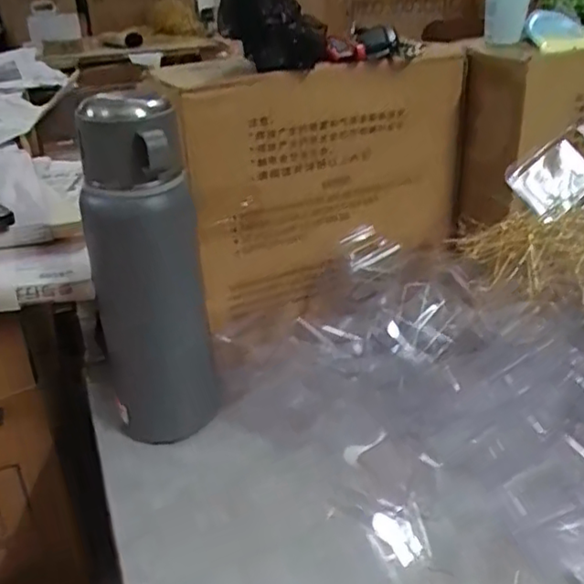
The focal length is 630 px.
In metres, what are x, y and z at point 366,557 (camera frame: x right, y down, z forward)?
(0.050, 0.178, 0.427)

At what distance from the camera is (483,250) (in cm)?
54.4

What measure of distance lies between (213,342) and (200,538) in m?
0.169

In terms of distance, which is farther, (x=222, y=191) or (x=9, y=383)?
(x=9, y=383)

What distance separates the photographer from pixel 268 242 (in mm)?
576

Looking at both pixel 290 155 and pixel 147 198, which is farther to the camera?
pixel 290 155

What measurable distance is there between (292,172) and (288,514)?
28.5cm

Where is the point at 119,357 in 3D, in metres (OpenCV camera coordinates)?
(-0.158, 0.060, 0.577)

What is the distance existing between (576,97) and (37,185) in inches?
20.27

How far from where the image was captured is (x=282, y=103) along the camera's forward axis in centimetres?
51.7

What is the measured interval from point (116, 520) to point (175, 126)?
278mm

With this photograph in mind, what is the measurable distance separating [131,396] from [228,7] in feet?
1.182

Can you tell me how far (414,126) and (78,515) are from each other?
0.574 meters

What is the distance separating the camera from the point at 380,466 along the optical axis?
0.486 metres

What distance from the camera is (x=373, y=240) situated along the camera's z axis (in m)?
0.613

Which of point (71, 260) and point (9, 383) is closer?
point (71, 260)

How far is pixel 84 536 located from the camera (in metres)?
0.750

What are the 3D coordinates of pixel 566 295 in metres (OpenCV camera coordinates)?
(0.226, 0.003, 0.520)

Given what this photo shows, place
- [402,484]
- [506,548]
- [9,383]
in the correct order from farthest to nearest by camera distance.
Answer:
[9,383] > [402,484] > [506,548]

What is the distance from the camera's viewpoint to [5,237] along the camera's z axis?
1.631ft

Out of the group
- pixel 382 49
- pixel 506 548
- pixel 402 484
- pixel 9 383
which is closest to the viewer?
pixel 506 548

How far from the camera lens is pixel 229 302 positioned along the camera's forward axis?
583 mm

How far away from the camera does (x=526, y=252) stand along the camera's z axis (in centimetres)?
53.1
